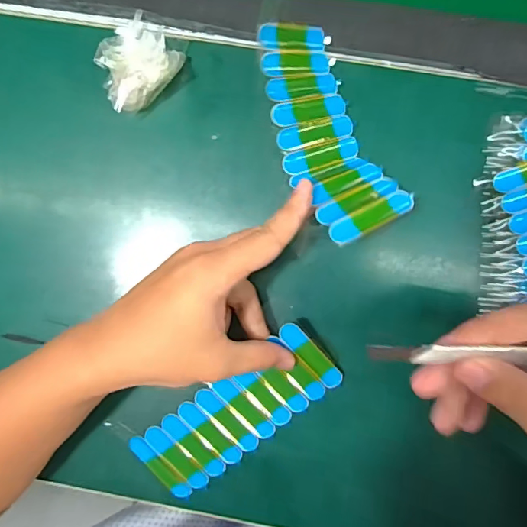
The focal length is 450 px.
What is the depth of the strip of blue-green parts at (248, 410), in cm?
32.5
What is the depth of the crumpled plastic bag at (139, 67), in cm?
31.8
